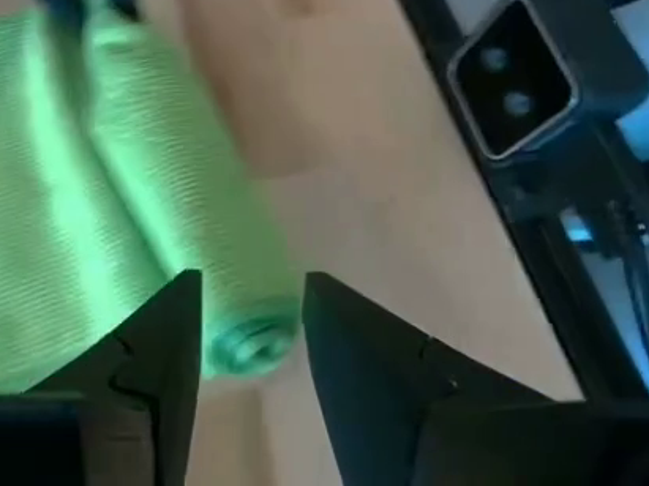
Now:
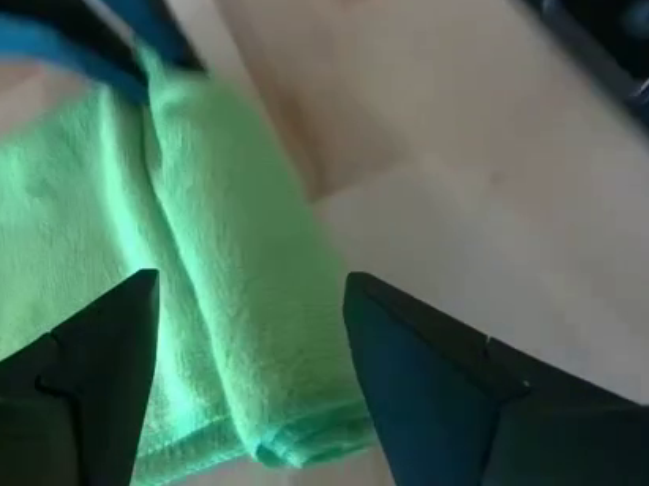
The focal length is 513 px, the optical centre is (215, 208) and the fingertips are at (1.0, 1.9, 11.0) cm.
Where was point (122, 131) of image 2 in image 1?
[52, 60]
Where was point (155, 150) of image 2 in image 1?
[88, 85]
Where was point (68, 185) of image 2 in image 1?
out of view
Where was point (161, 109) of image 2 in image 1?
[101, 47]
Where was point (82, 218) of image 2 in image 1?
out of view
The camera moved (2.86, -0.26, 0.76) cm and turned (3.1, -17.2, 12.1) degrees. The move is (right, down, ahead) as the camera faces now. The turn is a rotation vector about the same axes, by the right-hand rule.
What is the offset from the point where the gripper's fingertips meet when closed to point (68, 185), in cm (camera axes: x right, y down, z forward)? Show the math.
Match in image 1: out of view, so can't triangulate
Depth: about 21.0 cm
Right of the camera = (x - centre x) * depth / focal length = (68 - 215) * 21.0 / 513 = -6.0 cm
Down from the camera = (y - centre y) * depth / focal length = (185 - 208) * 21.0 / 513 = -0.9 cm
Offset = (right, down, depth) - fingertips = (-6.0, -0.9, 21.0) - (1.0, 1.9, 11.0) = (-7.0, -2.8, 10.0) cm
Would closing now pinch that exact spot? no
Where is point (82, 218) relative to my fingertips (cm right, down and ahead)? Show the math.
Match in image 1: out of view, so can't triangulate
Depth: about 20.1 cm
Right of the camera = (x - centre x) * depth / focal length = (82 - 215) * 20.1 / 513 = -5.2 cm
Down from the camera = (y - centre y) * depth / focal length = (218 - 208) * 20.1 / 513 = 0.4 cm
Offset = (right, down, depth) - fingertips = (-5.2, 0.4, 20.1) - (1.0, 1.9, 11.0) = (-6.2, -1.5, 9.1) cm
Would closing now pinch that exact spot? no
